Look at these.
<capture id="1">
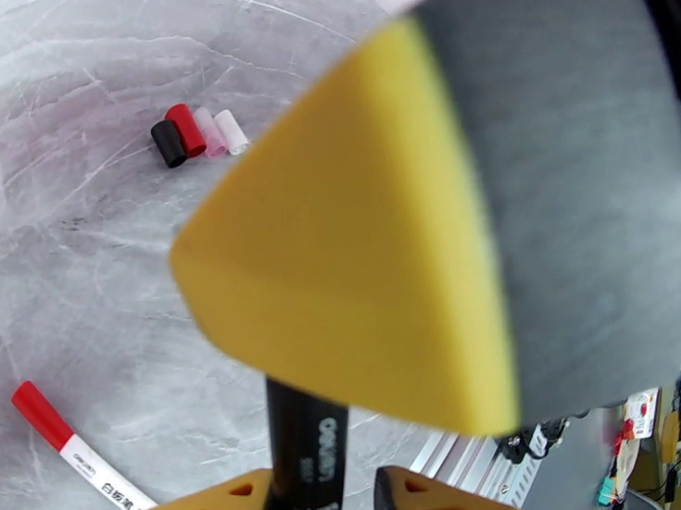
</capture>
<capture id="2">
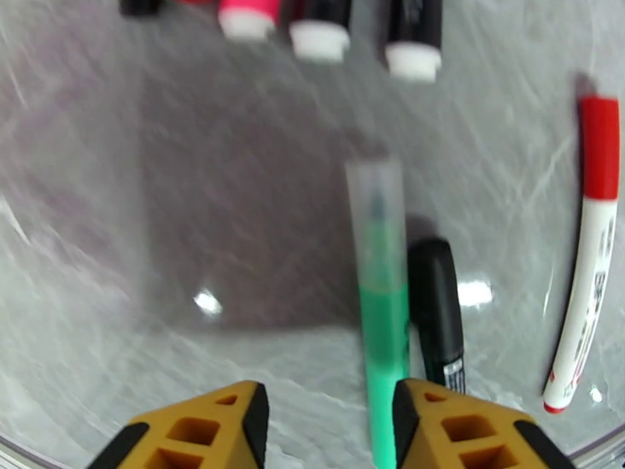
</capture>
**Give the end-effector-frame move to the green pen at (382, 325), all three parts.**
right 1cm, then up 1cm, then forward 2cm

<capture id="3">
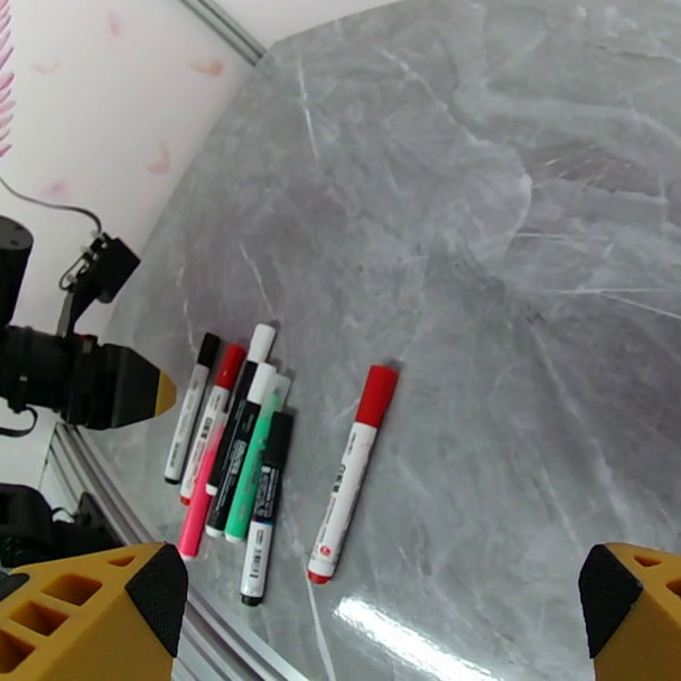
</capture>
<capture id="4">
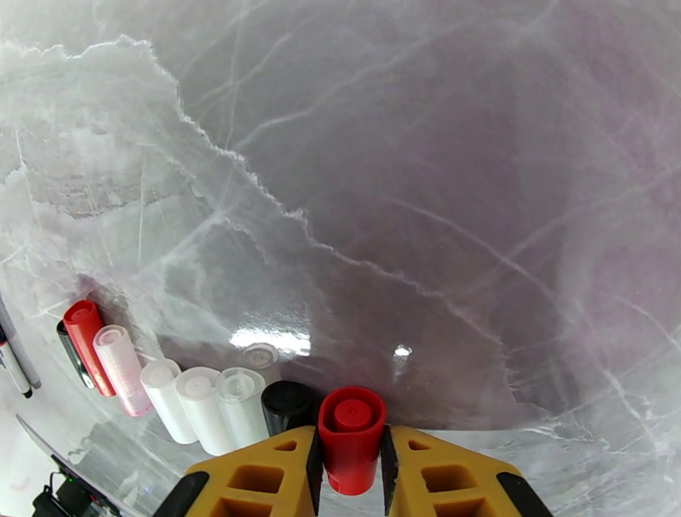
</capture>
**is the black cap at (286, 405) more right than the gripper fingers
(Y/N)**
N

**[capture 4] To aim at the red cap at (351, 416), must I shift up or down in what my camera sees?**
up

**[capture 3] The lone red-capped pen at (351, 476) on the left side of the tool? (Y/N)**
Y

